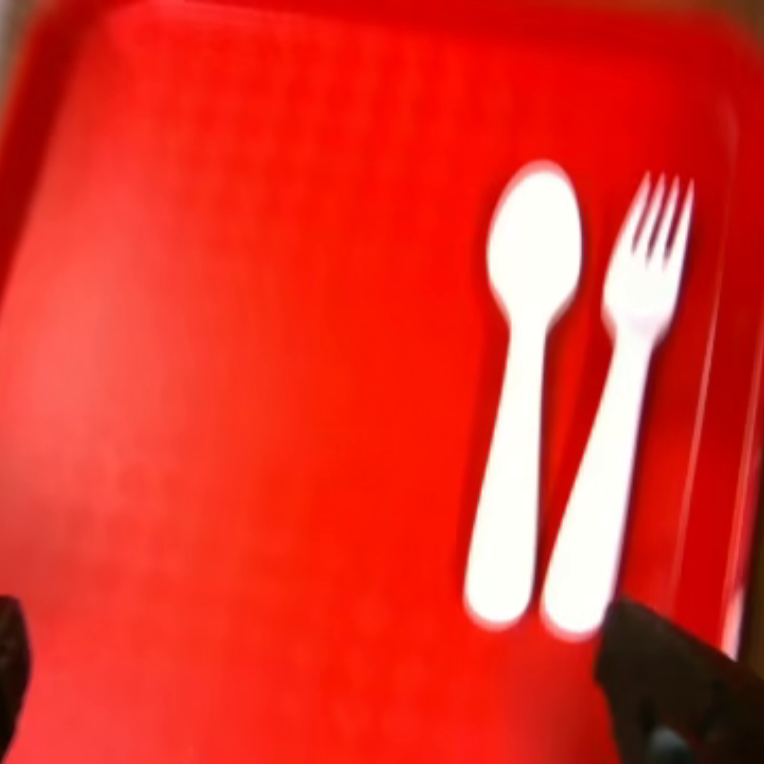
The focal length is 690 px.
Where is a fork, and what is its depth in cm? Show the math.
Position in the image: (644, 276)
Edges: (571, 637), (663, 177)
Size in pixels = sqrt((663 - 571)^2 + (637 - 177)^2) = 469 px
True size ≈ 16.9 cm
Distance from the camera = focal length * true size / size in pixels = 690 * 16.9 / 469 = 24.9 cm
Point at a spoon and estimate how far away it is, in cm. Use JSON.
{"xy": [535, 226], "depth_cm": 25.0}
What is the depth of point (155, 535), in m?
0.26
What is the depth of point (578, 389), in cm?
24.8
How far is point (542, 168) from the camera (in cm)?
26.3
